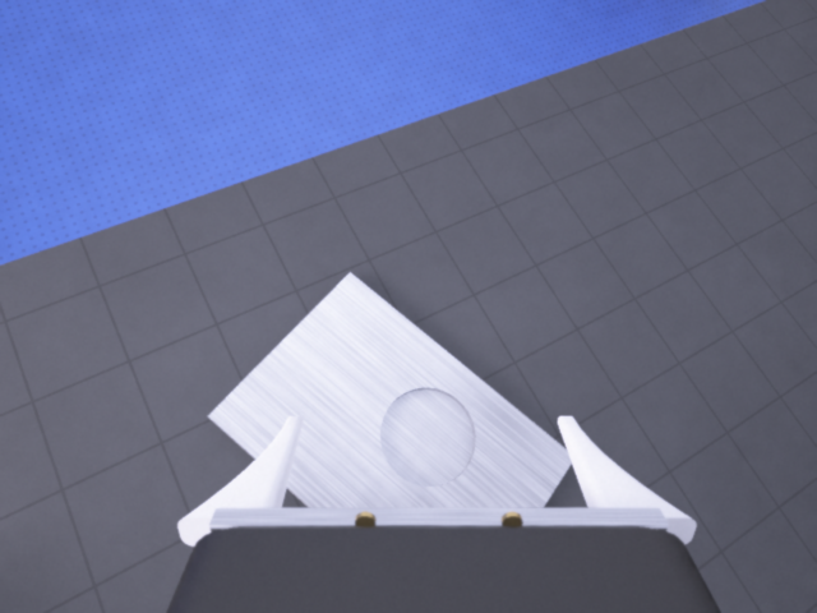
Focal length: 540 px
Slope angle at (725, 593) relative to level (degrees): 0
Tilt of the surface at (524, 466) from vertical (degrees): 90
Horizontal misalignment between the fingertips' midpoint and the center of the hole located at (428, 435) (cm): 1.5
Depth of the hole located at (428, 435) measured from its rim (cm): 0.5
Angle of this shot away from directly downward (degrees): 23
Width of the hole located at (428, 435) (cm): 4.4
